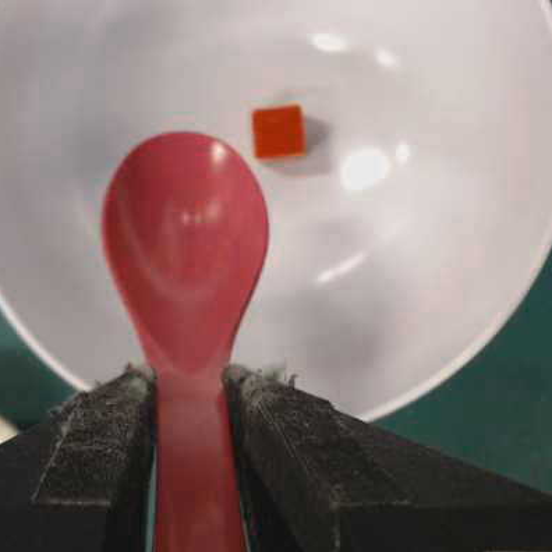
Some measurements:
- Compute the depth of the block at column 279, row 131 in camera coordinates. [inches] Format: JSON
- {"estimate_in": 10.4}
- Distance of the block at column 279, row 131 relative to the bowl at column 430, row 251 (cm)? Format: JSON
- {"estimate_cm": 5.6}
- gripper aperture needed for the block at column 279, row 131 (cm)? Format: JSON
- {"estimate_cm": 1.5}
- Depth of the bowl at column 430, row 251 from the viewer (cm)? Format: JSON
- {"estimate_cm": 24.7}
